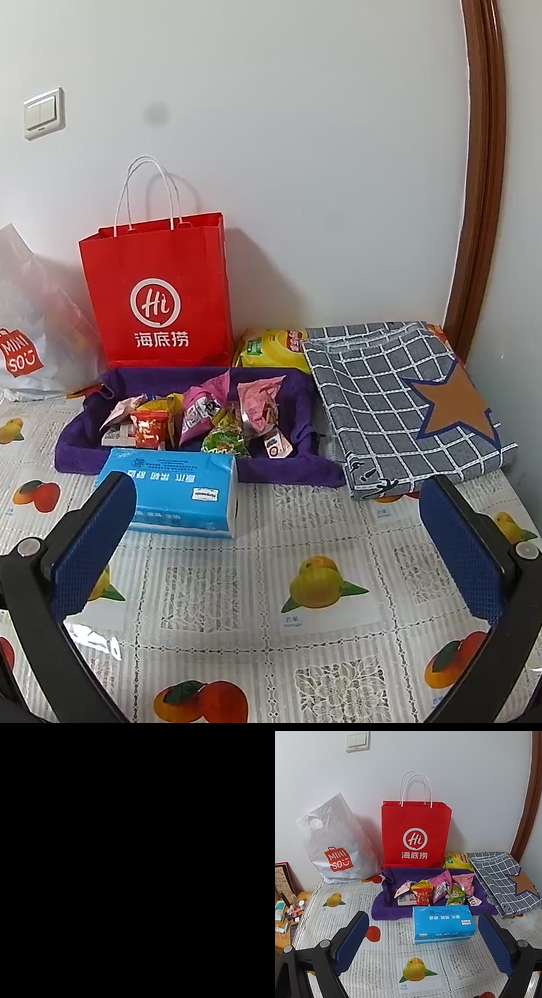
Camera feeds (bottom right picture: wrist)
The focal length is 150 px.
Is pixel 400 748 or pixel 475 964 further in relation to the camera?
pixel 400 748

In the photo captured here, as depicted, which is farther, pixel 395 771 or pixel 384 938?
pixel 395 771

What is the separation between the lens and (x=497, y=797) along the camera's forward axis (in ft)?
1.737

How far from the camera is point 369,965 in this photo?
28.0 centimetres

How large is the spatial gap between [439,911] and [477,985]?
0.216 meters

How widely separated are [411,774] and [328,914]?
0.558 metres

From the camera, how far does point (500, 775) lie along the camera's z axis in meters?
0.466

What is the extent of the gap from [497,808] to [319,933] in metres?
0.843

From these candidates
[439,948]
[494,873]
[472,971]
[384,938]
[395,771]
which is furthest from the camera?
[494,873]

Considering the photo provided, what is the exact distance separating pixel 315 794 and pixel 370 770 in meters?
0.247

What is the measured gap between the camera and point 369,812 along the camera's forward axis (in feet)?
1.778

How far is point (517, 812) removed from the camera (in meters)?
0.565

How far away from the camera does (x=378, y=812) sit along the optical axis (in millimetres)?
547

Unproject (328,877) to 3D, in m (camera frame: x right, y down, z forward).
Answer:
(-0.310, 0.044, 0.507)

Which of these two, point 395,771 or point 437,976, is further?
point 395,771

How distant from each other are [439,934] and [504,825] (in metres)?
0.623

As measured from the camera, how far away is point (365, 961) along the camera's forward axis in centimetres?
28.9

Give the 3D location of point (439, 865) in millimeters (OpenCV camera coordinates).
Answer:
(119, 3, 567)

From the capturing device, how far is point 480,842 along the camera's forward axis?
2.151 feet

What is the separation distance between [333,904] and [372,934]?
18.3 cm

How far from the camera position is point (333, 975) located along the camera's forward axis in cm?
4.7

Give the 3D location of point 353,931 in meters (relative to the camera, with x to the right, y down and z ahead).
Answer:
(-0.036, 0.043, 0.083)

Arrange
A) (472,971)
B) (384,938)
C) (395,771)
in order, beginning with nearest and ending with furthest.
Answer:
(472,971)
(384,938)
(395,771)
